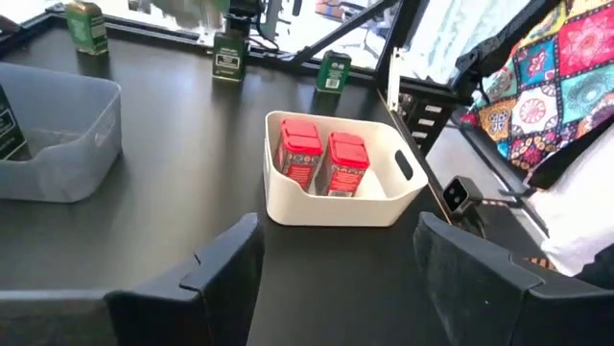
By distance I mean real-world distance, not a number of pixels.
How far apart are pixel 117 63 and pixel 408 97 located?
68.2 cm

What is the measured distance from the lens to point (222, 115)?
0.542 metres

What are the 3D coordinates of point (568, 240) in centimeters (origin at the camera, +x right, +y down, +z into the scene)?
(147.1, 36.8, 174.6)

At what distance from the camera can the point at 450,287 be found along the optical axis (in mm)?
83

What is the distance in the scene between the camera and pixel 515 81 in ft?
7.579

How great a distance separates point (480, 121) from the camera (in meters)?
2.626

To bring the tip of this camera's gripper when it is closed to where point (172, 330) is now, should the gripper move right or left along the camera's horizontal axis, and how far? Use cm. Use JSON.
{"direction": "left", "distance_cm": 3.2}

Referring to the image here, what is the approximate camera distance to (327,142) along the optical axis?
1.496ft

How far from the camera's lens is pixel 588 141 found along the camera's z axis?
1.798 metres

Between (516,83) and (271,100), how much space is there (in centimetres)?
239.4

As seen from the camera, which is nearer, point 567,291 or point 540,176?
point 567,291

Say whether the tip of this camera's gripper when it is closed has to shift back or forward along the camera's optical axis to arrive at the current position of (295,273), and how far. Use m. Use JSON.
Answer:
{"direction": "forward", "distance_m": 0.234}

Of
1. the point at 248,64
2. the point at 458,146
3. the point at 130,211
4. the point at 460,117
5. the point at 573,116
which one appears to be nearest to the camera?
the point at 130,211

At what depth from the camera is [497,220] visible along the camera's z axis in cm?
192.2

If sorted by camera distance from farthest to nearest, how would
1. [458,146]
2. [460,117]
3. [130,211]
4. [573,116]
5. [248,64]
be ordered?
[460,117] > [458,146] > [573,116] > [248,64] > [130,211]

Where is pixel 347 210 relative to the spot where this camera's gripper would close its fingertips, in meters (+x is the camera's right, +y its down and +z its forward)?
(0.037, 0.023, 0.274)

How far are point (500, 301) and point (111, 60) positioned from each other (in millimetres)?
721

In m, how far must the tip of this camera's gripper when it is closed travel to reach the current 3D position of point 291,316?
0.232

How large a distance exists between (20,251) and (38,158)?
0.293 ft

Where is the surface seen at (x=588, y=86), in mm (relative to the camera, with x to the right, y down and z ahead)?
(1651, -527, 1820)

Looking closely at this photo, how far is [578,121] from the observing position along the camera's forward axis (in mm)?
1849

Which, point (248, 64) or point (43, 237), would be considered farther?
point (248, 64)

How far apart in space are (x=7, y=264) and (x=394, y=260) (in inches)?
15.65

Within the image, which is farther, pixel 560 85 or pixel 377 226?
pixel 560 85

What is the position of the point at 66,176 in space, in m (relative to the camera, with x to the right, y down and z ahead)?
(-0.249, 0.000, 0.314)

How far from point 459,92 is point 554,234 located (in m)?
1.604

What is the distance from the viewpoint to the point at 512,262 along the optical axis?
0.225 ft
